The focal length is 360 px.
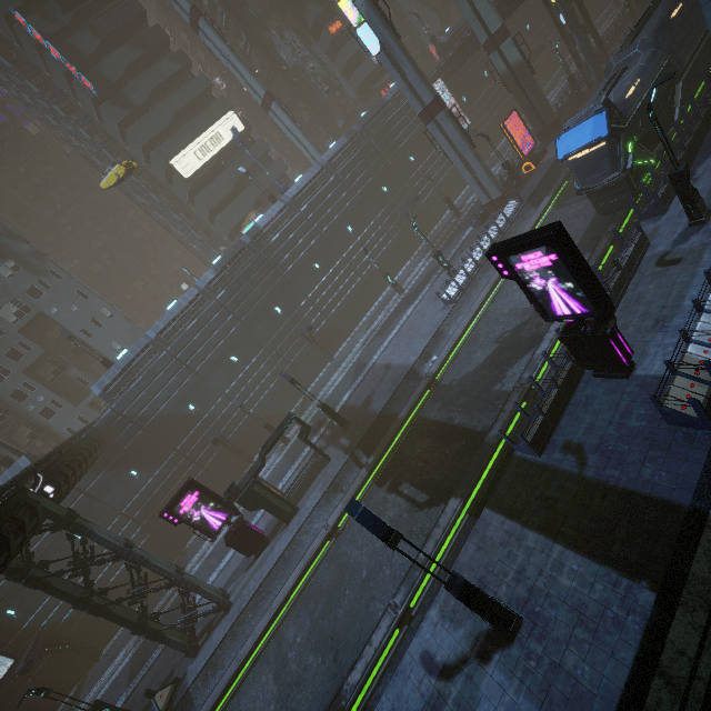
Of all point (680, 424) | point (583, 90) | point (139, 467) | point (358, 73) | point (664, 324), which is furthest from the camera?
point (358, 73)

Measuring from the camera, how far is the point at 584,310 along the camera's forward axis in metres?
10.8

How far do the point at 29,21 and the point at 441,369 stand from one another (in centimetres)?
5204

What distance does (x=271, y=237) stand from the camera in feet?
114

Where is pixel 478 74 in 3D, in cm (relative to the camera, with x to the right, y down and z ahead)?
(1565, -3575, 4531)

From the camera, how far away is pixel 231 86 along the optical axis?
190ft

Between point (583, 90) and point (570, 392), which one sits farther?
point (583, 90)

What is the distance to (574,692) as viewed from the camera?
773 centimetres

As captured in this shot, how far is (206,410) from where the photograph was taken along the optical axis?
103 ft

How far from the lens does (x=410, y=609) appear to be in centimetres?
1276

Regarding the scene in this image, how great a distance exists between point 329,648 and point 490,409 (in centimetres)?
1217

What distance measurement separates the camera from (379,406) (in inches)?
888

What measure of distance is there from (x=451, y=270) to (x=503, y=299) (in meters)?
5.92

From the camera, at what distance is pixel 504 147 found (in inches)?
1722

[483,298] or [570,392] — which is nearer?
[570,392]

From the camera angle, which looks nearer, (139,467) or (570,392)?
(570,392)

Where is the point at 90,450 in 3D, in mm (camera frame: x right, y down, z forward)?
(-17608, 6312, 23625)

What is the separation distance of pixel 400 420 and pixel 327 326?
705 inches

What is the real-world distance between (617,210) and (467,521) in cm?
1786

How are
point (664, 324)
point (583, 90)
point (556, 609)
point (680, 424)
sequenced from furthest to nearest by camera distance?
1. point (583, 90)
2. point (664, 324)
3. point (680, 424)
4. point (556, 609)

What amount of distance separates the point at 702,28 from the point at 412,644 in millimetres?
33579

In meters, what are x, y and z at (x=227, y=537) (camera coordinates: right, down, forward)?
(-7.28, 10.30, 20.16)

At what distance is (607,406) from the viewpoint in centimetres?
1162
